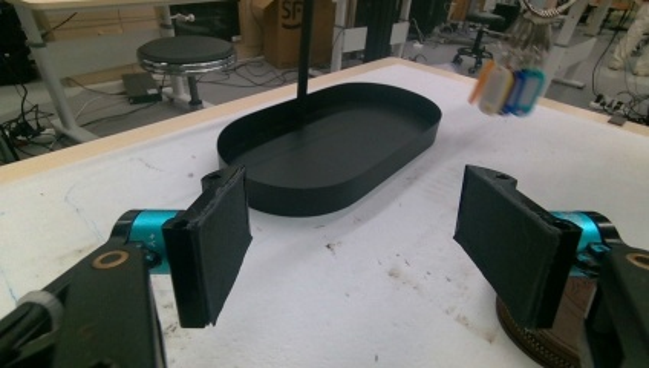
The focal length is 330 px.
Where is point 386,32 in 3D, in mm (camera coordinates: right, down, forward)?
(272, -642, 1417)

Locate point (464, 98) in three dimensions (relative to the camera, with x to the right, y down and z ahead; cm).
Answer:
(23.2, -13.7, 54.1)

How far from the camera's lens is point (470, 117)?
1.578ft

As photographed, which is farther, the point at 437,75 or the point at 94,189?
the point at 437,75

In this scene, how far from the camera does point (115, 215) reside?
26.3 centimetres

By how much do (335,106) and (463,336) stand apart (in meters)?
0.337

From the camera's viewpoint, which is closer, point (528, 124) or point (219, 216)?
point (219, 216)

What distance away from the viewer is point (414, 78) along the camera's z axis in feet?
2.008

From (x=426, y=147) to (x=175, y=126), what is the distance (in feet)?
0.981

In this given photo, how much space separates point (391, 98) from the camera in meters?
0.471

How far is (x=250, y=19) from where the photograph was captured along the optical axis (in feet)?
8.607

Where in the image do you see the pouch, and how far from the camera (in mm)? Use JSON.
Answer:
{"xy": [536, 341], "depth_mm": 188}

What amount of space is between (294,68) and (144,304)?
2.762 m

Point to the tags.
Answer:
(507,85)

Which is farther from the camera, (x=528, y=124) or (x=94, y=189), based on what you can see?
(x=528, y=124)

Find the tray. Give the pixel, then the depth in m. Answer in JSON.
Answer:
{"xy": [337, 144], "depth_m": 0.380}

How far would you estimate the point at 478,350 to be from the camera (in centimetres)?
19.2

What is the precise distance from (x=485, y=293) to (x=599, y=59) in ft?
12.567

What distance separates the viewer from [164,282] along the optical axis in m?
0.214

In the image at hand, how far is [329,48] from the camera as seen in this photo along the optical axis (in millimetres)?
2542
